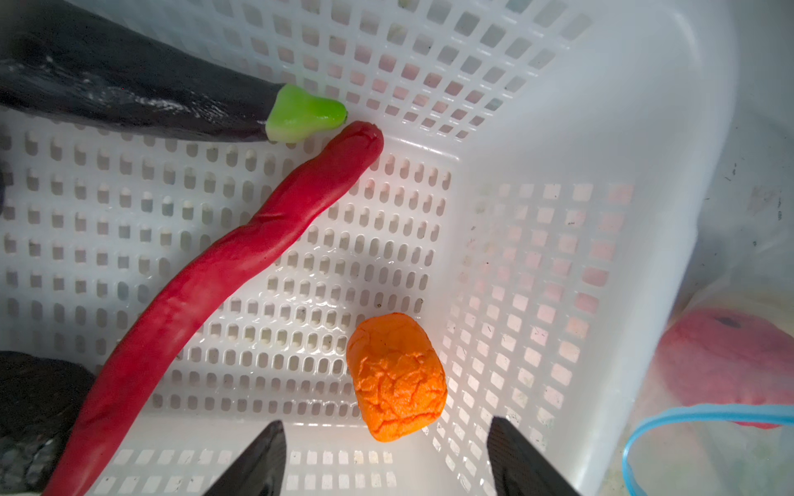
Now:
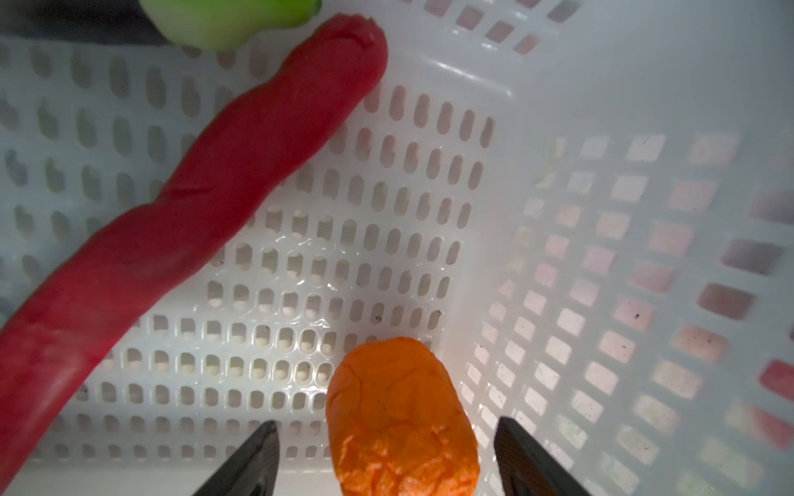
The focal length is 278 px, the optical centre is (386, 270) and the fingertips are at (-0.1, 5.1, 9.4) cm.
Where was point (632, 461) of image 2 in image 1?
[557, 385]
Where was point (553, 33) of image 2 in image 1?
[474, 130]
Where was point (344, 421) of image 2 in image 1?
[360, 352]
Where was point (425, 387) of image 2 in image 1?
[410, 334]
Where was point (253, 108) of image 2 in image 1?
[308, 170]
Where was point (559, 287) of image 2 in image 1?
[510, 279]
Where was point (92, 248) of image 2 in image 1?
[212, 250]
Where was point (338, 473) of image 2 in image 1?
[357, 381]
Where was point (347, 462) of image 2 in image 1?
[363, 372]
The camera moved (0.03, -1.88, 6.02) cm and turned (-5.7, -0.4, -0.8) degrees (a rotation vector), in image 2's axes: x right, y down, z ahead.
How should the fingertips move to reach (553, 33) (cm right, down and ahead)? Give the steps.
Match in image 1: (474, 130)
Lens distortion: small
Without the rotation = (474, 130) rotated by (5.7, 0.4, 0.8) degrees = (484, 94)
Parallax in x = 484 - 553 = -69 px
Pixels from centre = 484 - 386 = 98 px
Depth = (focal length * move right - pixels from centre * move ahead) / parallax = (278 * 0.03 - 98 * 6.02) / (-69) = (8.34 - 589.96) / (-69) = -581.62 / (-69) = 8.4 cm
Right of the camera: about 5.1 cm
Down from the camera: about -6.7 cm
From the fingertips = (right, down, depth) - fingertips = (5.1, -6.7, 8.4) - (-0.1, 5.1, 9.4) = (5.2, -11.8, -1.0) cm
Between the fingers? no
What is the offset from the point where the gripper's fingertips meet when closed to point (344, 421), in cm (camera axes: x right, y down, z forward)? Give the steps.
Match in image 1: (360, 352)
Lens distortion: small
Without the rotation = (360, 352) rotated by (5.7, 0.4, 0.8) degrees = (362, 322)
Parallax in y = 322 - 421 = -99 px
Pixels from centre = 322 - 270 = 52 px
Depth = (focal length * move down - pixels from centre * move ahead) / parallax = (278 * (-1.88) - 52 * 6.02) / (-99) = (-522.64 - 313.04) / (-99) = -835.68 / (-99) = 8.4 cm
Right of the camera: about -1.3 cm
Down from the camera: about 4.3 cm
From the fingertips = (right, down, depth) - fingertips = (-1.3, 4.3, 8.4) - (-0.1, 5.1, 9.4) = (-1.2, -0.8, -1.0) cm
Between the fingers? maybe
